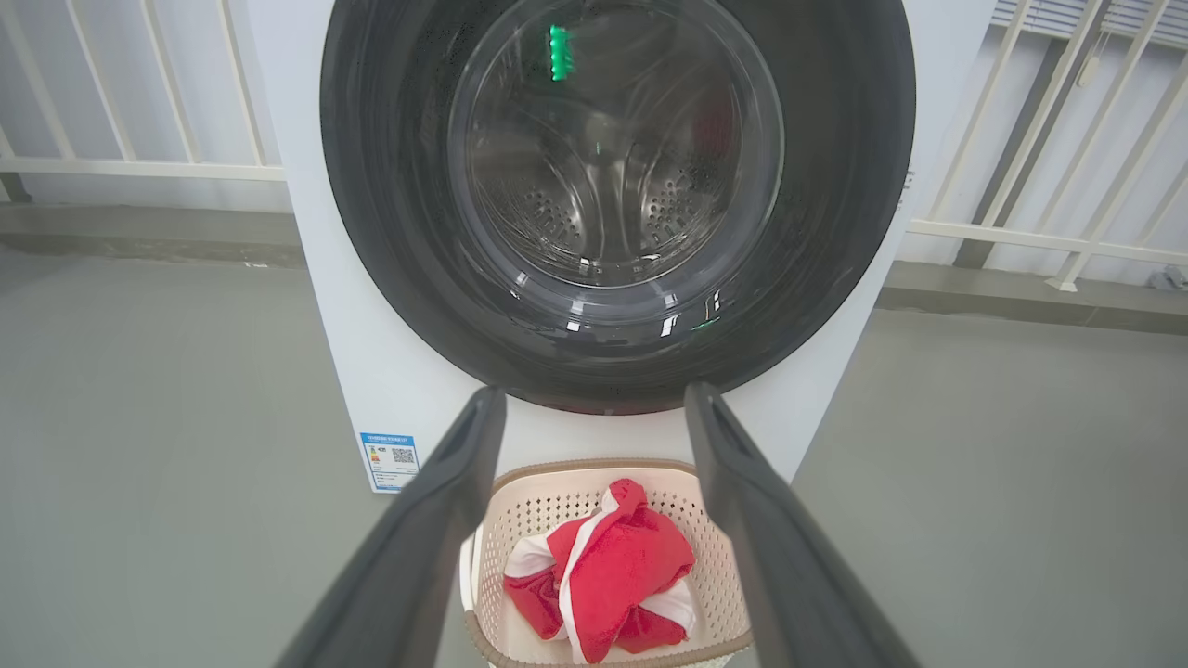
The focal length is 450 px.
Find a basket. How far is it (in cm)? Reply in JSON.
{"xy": [546, 494], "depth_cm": 55.1}
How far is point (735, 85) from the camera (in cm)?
37.5
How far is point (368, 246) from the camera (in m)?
0.414
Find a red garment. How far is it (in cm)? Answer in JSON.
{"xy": [596, 587], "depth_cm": 42.6}
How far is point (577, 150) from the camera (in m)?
0.435
